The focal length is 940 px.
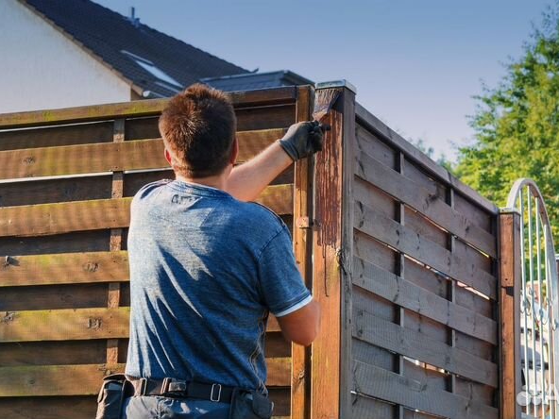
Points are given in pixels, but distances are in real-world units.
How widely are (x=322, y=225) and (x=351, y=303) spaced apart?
30 cm

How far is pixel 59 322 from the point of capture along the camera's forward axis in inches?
146

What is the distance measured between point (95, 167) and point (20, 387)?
923 mm

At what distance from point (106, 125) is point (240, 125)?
581 millimetres

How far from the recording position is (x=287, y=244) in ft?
8.63

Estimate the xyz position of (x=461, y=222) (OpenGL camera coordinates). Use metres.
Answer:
(0.90, -0.06, -4.66)

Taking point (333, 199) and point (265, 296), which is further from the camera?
point (333, 199)

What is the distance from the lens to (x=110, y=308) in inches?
144

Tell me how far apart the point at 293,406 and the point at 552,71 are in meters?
27.4

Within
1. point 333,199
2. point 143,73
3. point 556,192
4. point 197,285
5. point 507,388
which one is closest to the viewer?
point 197,285

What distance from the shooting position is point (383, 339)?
143 inches

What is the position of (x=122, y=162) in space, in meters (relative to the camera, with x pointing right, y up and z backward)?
(-0.63, 0.19, -3.75)

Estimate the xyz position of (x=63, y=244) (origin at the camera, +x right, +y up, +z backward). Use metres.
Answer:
(-0.87, -0.14, -3.79)

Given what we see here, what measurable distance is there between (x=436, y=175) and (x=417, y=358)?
92cm

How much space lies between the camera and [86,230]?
148 inches

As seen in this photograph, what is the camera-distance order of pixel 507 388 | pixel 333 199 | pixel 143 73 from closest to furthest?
1. pixel 333 199
2. pixel 507 388
3. pixel 143 73

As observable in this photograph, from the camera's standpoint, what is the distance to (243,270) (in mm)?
2572

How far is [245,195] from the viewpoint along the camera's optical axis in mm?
3191

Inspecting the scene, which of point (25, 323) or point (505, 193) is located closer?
point (25, 323)

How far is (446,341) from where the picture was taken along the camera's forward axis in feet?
14.2

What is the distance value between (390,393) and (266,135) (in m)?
1.11

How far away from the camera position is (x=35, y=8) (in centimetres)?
1590

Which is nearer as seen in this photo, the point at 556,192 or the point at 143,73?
the point at 143,73
